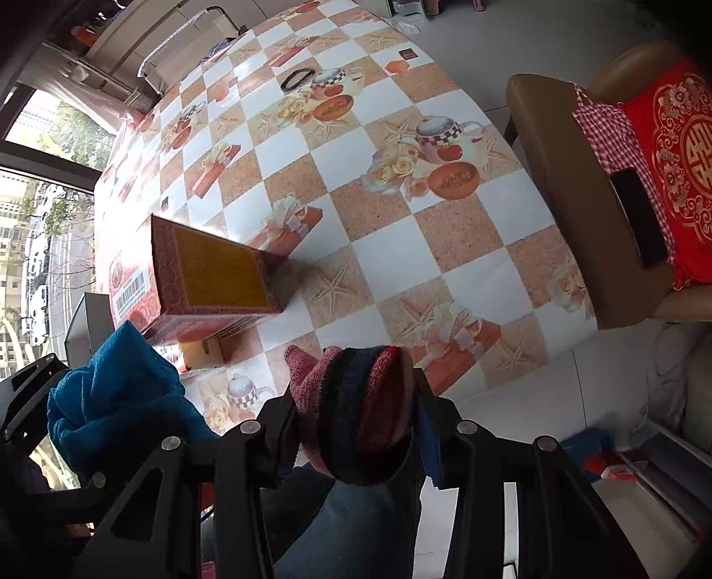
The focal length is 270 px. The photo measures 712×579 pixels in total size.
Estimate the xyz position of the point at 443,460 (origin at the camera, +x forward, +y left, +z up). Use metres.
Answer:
(0.067, -0.024, -0.045)

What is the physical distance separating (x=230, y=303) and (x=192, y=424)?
4.90 inches

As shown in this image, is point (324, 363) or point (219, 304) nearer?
point (324, 363)

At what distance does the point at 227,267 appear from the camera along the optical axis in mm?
215

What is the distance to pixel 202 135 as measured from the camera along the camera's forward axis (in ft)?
1.083

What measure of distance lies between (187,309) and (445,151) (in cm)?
26.9

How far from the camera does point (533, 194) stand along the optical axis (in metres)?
0.212

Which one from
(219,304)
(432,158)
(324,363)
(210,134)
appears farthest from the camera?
(210,134)

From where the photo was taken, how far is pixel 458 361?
226 mm

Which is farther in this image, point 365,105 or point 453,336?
point 365,105

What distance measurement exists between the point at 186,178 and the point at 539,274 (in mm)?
478

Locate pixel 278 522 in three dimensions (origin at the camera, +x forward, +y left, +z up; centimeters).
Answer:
(31.0, 12.3, -33.5)

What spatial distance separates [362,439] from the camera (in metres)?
0.085

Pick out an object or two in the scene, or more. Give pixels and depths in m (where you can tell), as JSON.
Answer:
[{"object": "red cushion", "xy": [677, 169]}, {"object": "brown chair", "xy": [574, 209], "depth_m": 0.295}, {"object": "phone", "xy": [641, 218]}]

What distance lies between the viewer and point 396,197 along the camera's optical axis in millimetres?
250

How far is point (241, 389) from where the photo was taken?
0.288 m

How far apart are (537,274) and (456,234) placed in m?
0.084

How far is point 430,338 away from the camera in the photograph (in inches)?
9.25
